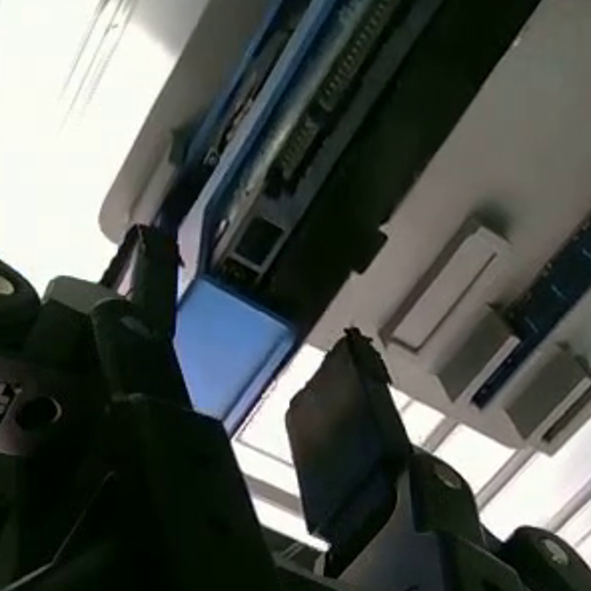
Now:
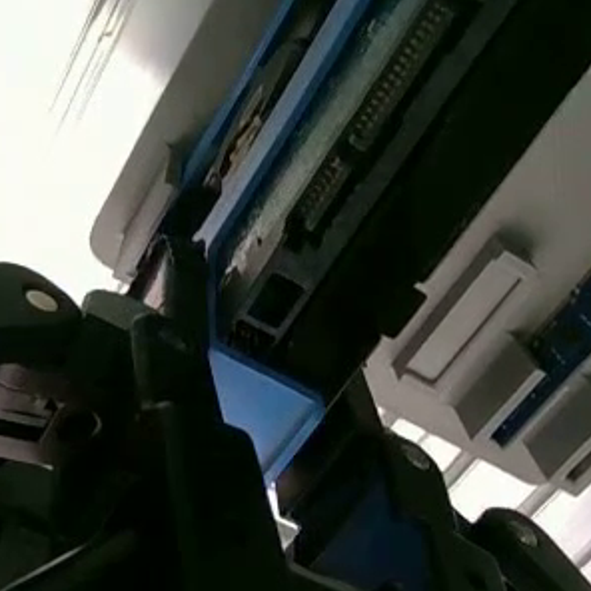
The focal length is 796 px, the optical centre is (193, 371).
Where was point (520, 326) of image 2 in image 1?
[497, 298]
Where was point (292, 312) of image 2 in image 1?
[273, 250]
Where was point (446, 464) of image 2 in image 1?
[429, 429]
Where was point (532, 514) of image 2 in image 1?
[511, 478]
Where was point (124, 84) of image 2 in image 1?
[130, 75]
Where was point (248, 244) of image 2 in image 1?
[241, 198]
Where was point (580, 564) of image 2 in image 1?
[557, 527]
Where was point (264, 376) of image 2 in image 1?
[255, 307]
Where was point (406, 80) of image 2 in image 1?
[370, 56]
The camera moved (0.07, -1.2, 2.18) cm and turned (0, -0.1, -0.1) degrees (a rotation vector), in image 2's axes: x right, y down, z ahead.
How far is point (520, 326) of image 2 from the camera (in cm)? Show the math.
Same point in image 1: (497, 298)
Lens distortion: small
With the camera's turn undone = (497, 298) rotated by (0, 0.1, 0.1) degrees = (499, 298)
Parallax in y = 298 - 326 = -28 px
Pixels from centre = 298 - 371 = -73 px
Depth = (focal length * move down - pixels from centre * move ahead) / parallax = (796 * (-1.2) - (-73) * 2.18) / (-28) = (-955.2 - (-159.14)) / (-28) = -796.06 / (-28) = 28.4 cm
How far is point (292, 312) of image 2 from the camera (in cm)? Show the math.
Same point in image 1: (273, 250)
Lens distortion: small
With the camera's turn undone = (273, 250) rotated by (0, 0.1, 0.1) degrees = (275, 250)
Parallax in y = 250 - 312 = -62 px
Pixels from centre = 250 - 371 = -121 px
Depth = (focal length * move down - pixels from centre * move ahead) / parallax = (796 * (-1.2) - (-121) * 2.18) / (-62) = (-955.2 - (-263.78)) / (-62) = -691.42 / (-62) = 11.2 cm
